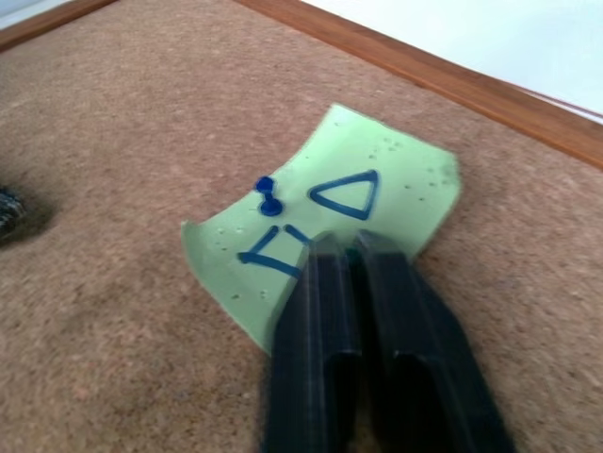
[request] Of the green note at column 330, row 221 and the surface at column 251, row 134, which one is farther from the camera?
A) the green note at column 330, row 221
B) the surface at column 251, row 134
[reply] B)
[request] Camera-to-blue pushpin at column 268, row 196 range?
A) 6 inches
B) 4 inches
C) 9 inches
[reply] B)
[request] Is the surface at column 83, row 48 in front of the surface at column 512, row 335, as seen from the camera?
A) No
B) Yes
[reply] A)
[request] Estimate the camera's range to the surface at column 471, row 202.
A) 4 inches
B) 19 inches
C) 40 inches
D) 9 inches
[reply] A)
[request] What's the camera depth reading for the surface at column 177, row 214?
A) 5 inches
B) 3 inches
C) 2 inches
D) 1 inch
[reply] A)
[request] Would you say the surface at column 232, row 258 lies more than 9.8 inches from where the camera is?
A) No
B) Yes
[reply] A)
